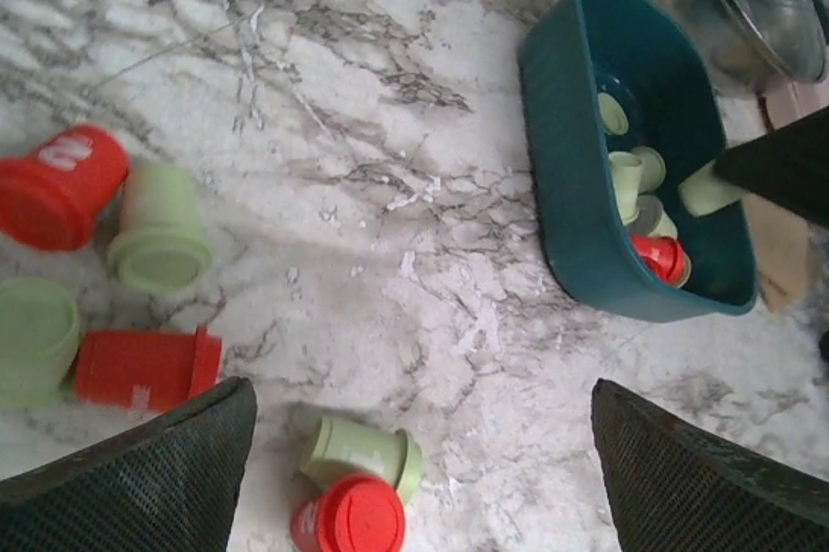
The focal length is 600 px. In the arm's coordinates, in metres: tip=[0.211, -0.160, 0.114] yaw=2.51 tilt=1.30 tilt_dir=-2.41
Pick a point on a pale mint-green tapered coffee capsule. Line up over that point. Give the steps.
Pale mint-green tapered coffee capsule: pixel (25, 338)
Where the gripper would land: (245, 445)
Error right in the picture: about -0.081 m
Error up in the picture: about 0.019 m
Picture right, in the arm's axes = (cos(yaw), sin(yaw)) = (cos(2.51), sin(2.51)) = (-0.807, 0.590)
Picture up, in the arm's axes = (-sin(yaw), cos(yaw)) = (-0.590, -0.807)
Move = error right * picture right + error up * picture up = -0.081 * (-0.807, 0.590) + 0.019 * (-0.590, -0.807) = (0.054, -0.063) m
Target = tip + move = (0.211, -0.160) + (0.054, -0.063) = (0.265, -0.223) m
Length of the move = sqrt(0.054^2 + (-0.063)^2) = 0.083 m
Lined up already (within 0.02 m)? 0.083 >= 0.02, so no
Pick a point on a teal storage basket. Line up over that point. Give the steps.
Teal storage basket: pixel (605, 40)
Where the gripper would land: (245, 445)
Error right in the picture: about 0.242 m
Error up in the picture: about 0.331 m
Picture right, in the arm's axes = (cos(yaw), sin(yaw)) = (cos(2.51), sin(2.51)) = (-0.807, 0.590)
Picture up, in the arm's axes = (-sin(yaw), cos(yaw)) = (-0.590, -0.807)
Move = error right * picture right + error up * picture up = 0.242 * (-0.807, 0.590) + 0.331 * (-0.590, -0.807) = (-0.391, -0.124) m
Target = tip + move = (0.211, -0.160) + (-0.391, -0.124) = (-0.180, -0.284) m
Length of the move = sqrt((-0.391)^2 + (-0.124)^2) = 0.410 m
Lined up already (within 0.02 m)? 0.410 >= 0.02, so no
